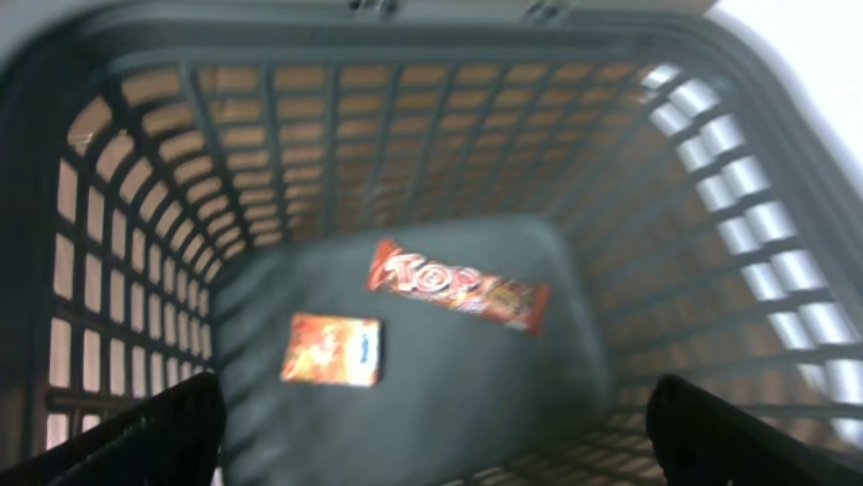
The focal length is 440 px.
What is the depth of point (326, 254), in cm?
41.9
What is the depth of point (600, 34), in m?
0.276
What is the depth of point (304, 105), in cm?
25.6
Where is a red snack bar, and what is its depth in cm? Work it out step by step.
Pixel: (507, 301)
Edges: (372, 262), (544, 308)
Apparent size = sqrt((544 - 372)**2 + (308 - 262)**2) = 178 px
Real size ~ 17.9 cm
Distance = focal length * real size / apparent size = 440 * 17.9 / 178 = 44.2 cm
